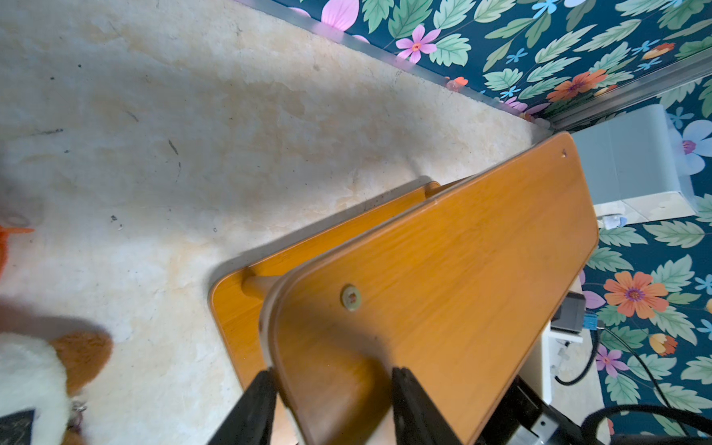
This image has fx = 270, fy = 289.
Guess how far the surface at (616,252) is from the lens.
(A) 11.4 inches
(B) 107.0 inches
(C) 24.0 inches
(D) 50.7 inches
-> C
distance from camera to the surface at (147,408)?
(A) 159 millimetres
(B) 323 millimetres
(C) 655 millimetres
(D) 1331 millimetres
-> A
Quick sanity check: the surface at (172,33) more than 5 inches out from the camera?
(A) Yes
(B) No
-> A
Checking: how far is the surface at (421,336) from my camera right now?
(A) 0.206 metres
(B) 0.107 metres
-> B
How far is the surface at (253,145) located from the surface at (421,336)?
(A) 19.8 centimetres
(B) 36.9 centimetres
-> A
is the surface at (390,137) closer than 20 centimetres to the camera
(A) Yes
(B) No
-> B
